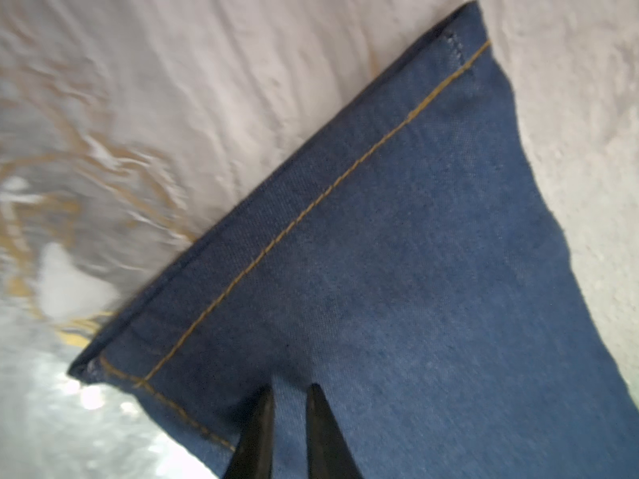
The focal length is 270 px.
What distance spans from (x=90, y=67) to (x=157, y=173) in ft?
0.096

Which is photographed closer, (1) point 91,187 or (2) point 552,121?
(1) point 91,187

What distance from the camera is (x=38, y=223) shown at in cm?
6.5

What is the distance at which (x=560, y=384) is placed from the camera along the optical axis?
0.485 ft

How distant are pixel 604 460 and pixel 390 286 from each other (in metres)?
0.178

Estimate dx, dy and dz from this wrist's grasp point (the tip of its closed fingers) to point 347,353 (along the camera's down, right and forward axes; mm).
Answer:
(-13, 22, 11)

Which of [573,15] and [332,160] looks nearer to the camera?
[332,160]

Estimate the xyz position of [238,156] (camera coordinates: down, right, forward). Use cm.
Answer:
(-2.4, -2.6, 8.2)

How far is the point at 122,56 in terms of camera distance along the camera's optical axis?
0.068 metres

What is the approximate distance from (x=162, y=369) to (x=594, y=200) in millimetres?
200

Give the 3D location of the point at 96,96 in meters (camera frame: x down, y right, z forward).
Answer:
(-0.036, -0.060, 0.067)

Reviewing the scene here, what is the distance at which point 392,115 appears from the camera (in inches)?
3.83

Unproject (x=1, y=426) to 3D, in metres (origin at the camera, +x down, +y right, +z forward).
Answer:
(0.051, -0.092, 0.066)

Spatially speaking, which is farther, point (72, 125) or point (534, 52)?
point (534, 52)

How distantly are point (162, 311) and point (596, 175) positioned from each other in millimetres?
195

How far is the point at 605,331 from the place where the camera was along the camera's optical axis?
0.530 ft

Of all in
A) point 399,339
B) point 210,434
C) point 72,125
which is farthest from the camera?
point 399,339

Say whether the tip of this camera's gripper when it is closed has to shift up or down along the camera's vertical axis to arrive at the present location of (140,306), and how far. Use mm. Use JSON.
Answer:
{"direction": "up", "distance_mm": 34}

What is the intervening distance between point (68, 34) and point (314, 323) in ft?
0.344

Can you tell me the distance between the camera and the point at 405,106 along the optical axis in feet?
0.323

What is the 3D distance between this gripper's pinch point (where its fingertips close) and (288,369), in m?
0.010

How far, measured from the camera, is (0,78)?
59mm

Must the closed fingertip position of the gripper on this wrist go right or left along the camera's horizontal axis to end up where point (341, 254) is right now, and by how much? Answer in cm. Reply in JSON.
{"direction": "right", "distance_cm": 1.9}

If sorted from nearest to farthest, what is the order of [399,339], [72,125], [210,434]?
[72,125]
[210,434]
[399,339]

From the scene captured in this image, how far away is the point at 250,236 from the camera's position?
85 millimetres

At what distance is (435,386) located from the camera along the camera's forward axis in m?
0.119

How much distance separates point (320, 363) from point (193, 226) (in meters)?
0.064
